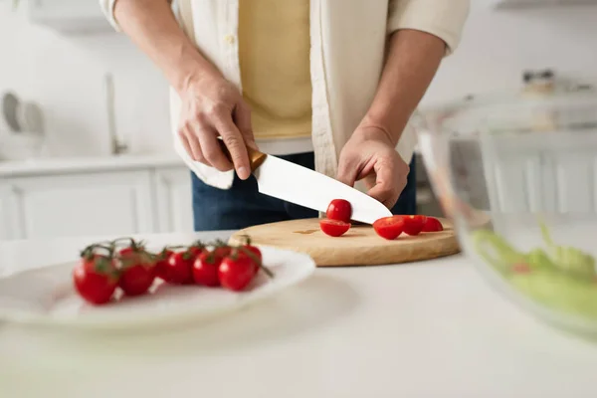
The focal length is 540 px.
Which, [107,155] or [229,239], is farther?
[107,155]

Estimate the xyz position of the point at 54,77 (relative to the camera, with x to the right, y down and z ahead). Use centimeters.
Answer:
(-120, -60, 263)

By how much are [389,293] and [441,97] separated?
217cm

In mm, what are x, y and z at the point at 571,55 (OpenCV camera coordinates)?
(1269, -668, 2488)

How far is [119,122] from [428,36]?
1.99 m

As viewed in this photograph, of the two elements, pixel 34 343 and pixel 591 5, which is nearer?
pixel 34 343

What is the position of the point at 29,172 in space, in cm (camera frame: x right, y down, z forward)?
(-103, -10, 205)

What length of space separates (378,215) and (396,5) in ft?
1.63

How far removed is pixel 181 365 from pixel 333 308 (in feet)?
0.48

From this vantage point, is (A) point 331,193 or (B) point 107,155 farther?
(B) point 107,155

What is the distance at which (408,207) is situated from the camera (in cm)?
111

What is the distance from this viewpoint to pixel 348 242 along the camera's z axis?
2.20ft

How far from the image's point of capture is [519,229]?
35cm

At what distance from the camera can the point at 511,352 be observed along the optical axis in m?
0.34

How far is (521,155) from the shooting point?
1.12 feet

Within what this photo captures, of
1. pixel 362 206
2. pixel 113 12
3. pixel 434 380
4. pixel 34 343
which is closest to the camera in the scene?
pixel 434 380

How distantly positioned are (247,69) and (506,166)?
0.79 m

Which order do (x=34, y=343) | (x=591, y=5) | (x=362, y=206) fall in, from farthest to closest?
(x=591, y=5)
(x=362, y=206)
(x=34, y=343)

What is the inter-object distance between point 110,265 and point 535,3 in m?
2.48

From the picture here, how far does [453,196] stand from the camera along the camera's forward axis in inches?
14.2

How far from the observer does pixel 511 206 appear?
35 cm

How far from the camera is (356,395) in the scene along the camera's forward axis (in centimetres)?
29

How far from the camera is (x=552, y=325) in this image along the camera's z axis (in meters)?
0.35
